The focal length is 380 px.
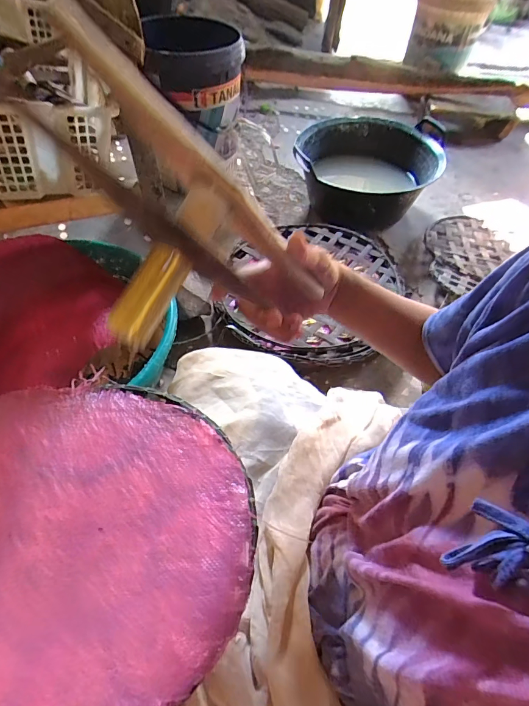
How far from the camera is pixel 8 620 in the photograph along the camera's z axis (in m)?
0.36

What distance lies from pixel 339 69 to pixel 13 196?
1658 millimetres

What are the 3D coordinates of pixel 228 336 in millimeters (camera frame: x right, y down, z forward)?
(-82, -38, 867)

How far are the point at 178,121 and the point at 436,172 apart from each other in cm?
72.1

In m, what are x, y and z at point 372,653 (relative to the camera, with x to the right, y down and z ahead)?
(0.079, 0.221, 0.283)

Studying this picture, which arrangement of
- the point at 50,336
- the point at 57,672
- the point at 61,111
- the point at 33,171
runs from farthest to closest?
the point at 50,336
the point at 33,171
the point at 61,111
the point at 57,672

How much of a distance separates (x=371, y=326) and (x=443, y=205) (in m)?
1.04

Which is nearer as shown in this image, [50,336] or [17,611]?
[17,611]

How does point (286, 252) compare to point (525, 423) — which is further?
point (286, 252)

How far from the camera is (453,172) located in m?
1.36

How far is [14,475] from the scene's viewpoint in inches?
17.27

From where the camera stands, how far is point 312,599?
0.43 m

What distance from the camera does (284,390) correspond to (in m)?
0.66

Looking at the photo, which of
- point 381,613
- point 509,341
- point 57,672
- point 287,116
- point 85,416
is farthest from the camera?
point 287,116

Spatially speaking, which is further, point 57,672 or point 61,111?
point 61,111

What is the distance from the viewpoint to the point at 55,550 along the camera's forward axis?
15.62 inches

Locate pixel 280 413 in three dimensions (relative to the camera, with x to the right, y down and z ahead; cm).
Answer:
(2.5, 9.6, 61.4)

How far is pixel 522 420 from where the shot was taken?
0.24m

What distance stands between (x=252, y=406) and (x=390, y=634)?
380 millimetres

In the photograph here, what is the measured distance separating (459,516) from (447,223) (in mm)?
1142

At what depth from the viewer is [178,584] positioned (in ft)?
1.25

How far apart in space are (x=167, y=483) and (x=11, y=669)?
7.78 inches

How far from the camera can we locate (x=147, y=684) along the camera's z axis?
0.33 meters
